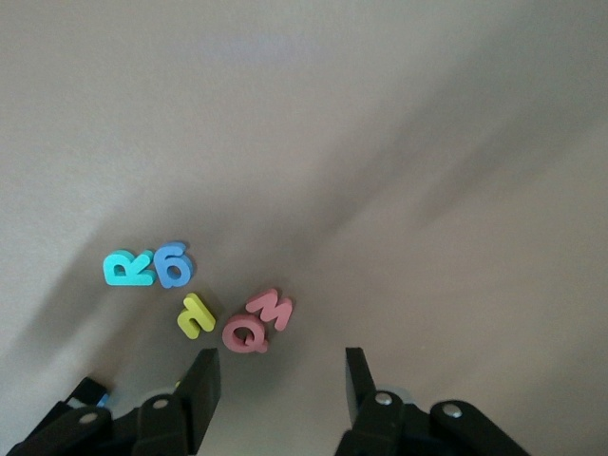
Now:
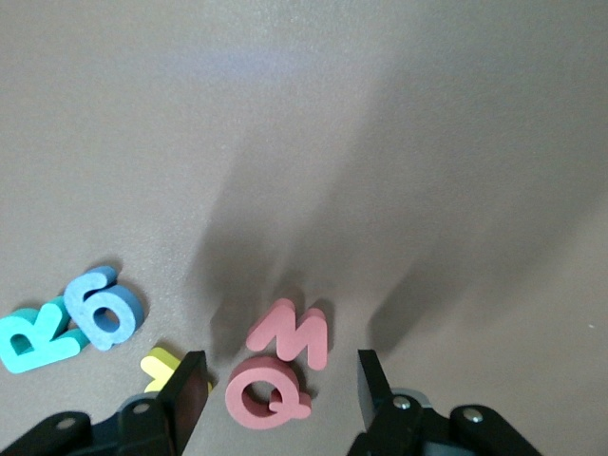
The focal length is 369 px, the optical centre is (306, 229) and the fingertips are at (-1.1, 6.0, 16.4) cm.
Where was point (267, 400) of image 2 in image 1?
[244, 338]
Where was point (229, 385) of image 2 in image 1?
[227, 325]
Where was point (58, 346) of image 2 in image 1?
[140, 278]
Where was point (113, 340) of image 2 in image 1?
[173, 284]
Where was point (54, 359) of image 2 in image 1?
[135, 284]
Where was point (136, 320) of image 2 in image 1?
[190, 277]
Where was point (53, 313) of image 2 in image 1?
[144, 260]
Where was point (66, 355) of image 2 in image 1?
[143, 284]
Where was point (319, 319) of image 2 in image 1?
[289, 305]
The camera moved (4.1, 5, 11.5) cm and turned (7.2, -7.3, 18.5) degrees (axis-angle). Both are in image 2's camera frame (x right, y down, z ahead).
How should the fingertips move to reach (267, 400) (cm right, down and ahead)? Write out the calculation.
Same point in image 1: (244, 338)
Lens distortion: small
Without the rotation = (244, 338) rotated by (-7.2, 7.3, -18.5) degrees = (336, 396)
Parallax in x = 336 − 267 = 69 px
Pixels from centre = 336 − 306 = 30 px
Depth = (focal length × move right − pixels from centre × move ahead) ÷ parallax = (369 × 4.1 − 30 × 11.5) ÷ 69 = (1512.9 − 345) ÷ 69 = 1167.9 ÷ 69 = 16.9 cm
Right of the camera = (x − centre x) × depth ÷ focal length = (267 − 306) × 16.9 ÷ 369 = -1.8 cm
Down from the camera = (y − centre y) × depth ÷ focal length = (400 − 229) × 16.9 ÷ 369 = 7.8 cm
Offset = (right, down, depth) − fingertips = (-1.8, 7.8, 16.9) − (-1.1, 6.0, 16.4) = (-0.7, 1.8, 0.5) cm
Between the fingers? no
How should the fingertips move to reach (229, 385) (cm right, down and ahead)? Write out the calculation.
Same point in image 1: (227, 325)
Lens distortion: small
Without the rotation = (227, 325) rotated by (-7.2, 7.3, -18.5) degrees = (315, 388)
Parallax in x = 315 − 229 = 86 px
Pixels from centre = 315 − 306 = 9 px
Depth = (focal length × move right − pixels from centre × move ahead) ÷ parallax = (369 × 4.1 − 9 × 11.5) ÷ 86 = (1512.9 − 103.5) ÷ 86 = 1409.4 ÷ 86 = 16.4 cm
Right of the camera = (x − centre x) × depth ÷ focal length = (229 − 306) × 16.4 ÷ 369 = -3.4 cm
Down from the camera = (y − centre y) × depth ÷ focal length = (385 − 229) × 16.4 ÷ 369 = 6.9 cm
Offset = (right, down, depth) − fingertips = (-3.4, 6.9, 16.4) − (-1.1, 6.0, 16.4) = (-2.3, 0.9, 0.0) cm
Between the fingers? maybe
